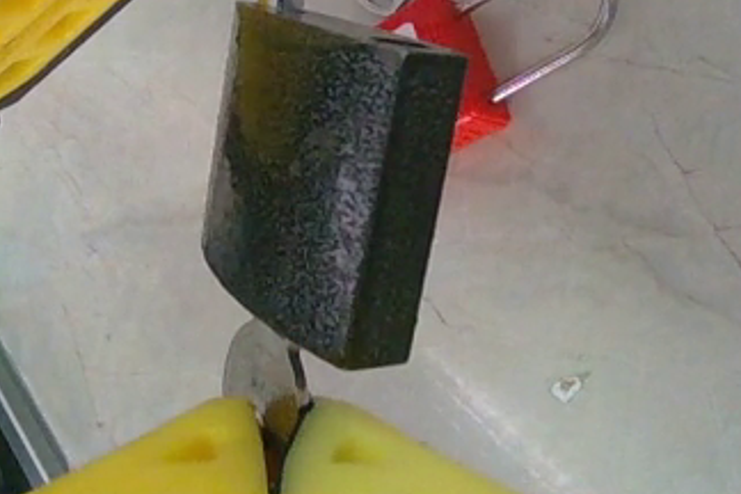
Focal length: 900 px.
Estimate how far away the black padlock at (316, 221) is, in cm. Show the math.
Real span ≈ 3.1 cm
Endpoints: (294, 343), (353, 26)
Span in the image = √((353 − 294)² + (343 − 26)²) = 322 px
Distance = focal length × real span / span in the image = 900 × 3.1 / 322 = 8.7 cm
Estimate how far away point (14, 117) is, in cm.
41.4
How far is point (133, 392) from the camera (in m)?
0.333
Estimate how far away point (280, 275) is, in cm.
8.9
